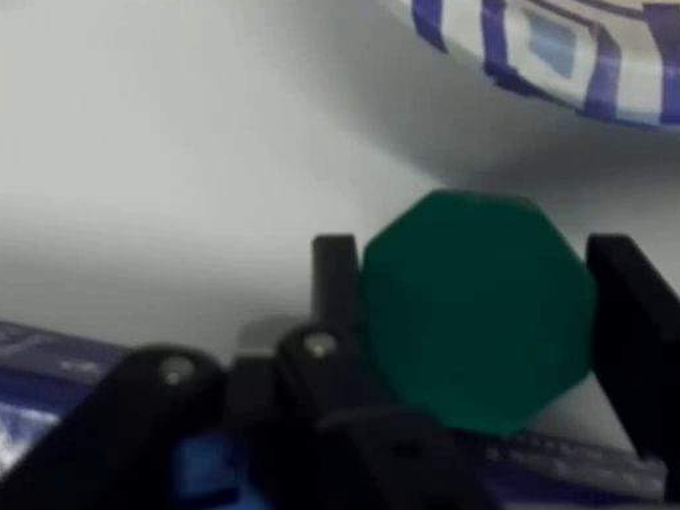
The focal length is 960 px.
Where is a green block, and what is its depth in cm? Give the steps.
Location: (474, 273)
Endpoints: (401, 217), (549, 401)
Span in pixels = sqrt((549 - 401)^2 + (401 - 217)^2) = 236 px
Physical span ≈ 3.9 cm
Depth = focal length * physical span / span in pixels = 960 * 3.9 / 236 = 15.9 cm
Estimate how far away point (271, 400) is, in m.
0.121
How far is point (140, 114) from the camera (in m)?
0.215
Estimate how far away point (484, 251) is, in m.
0.161
